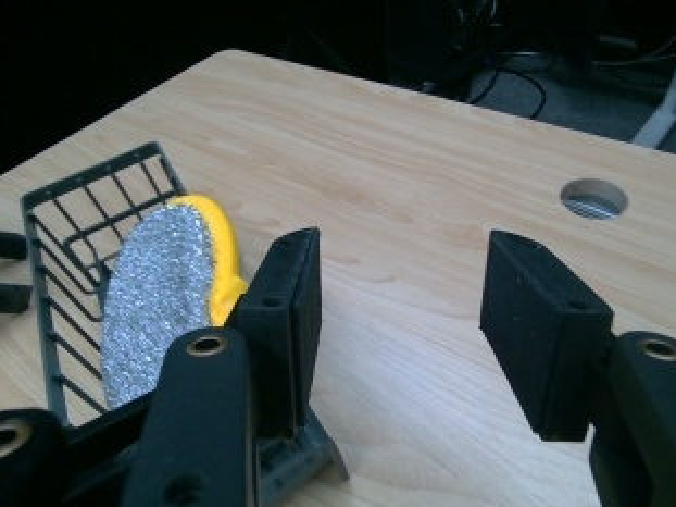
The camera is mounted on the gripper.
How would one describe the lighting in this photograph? Dim and uneven, with a dark background
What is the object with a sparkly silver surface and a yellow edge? It appears to be a cleaning scrubber or scrubbing sponge.
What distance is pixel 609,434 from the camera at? Approximately 6.7 cm.
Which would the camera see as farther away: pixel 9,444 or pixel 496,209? The farther one is pixel 496,209.
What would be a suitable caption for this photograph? A robotic gripper is positioned above a wooden table beside a wire basket holding a silver and yellow scrubber.
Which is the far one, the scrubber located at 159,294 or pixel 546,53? Pixel 546,53 is the farther one.
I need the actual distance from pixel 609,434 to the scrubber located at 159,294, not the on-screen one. approx 19.0 cm
